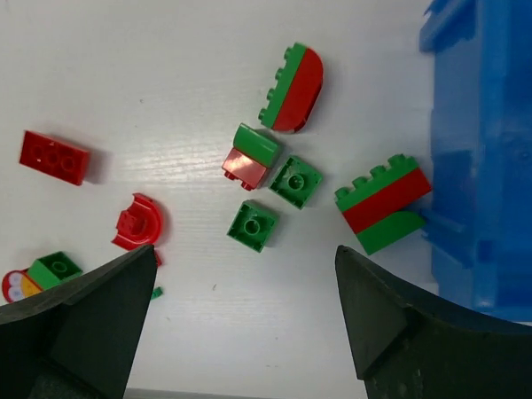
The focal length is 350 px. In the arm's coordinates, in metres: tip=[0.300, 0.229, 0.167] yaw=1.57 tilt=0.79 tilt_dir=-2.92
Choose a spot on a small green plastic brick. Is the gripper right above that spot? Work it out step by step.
Small green plastic brick: pixel (296, 182)
Where the gripper would land: (290, 214)
Gap right in the image ~ 0.006 m
Gap up in the image ~ 0.028 m
Image right, in the arm's axes = (cos(yaw), sin(yaw)) = (cos(1.57), sin(1.57)) = (0.001, 1.000)
Image up, in the arm's axes = (-sin(yaw), cos(yaw)) = (-1.000, 0.001)
Move = gap right * image right + gap up * image up = 0.006 * (0.001, 1.000) + 0.028 * (-1.000, 0.001) = (-0.028, 0.006) m
New position = tip + move = (0.300, 0.229) + (-0.028, 0.006) = (0.272, 0.235) m
Length of the move = sqrt((-0.028)**2 + 0.006**2) = 0.029 m
Lined up (within 0.02 m)? 0.029 >= 0.02, so no
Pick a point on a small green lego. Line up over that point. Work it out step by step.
Small green lego: pixel (254, 145)
Where the gripper would land: (290, 214)
Gap right in the image ~ -0.021 m
Gap up in the image ~ 0.054 m
Image right, in the arm's axes = (cos(yaw), sin(yaw)) = (cos(1.57), sin(1.57)) = (0.001, 1.000)
Image up, in the arm's axes = (-sin(yaw), cos(yaw)) = (-1.000, 0.001)
Move = gap right * image right + gap up * image up = -0.021 * (0.001, 1.000) + 0.054 * (-1.000, 0.001) = (-0.054, -0.021) m
New position = tip + move = (0.300, 0.229) + (-0.054, -0.021) = (0.246, 0.208) m
Length of the move = sqrt((-0.054)**2 + (-0.021)**2) = 0.058 m
Lined up already (within 0.02 m)? 0.058 >= 0.02, so no
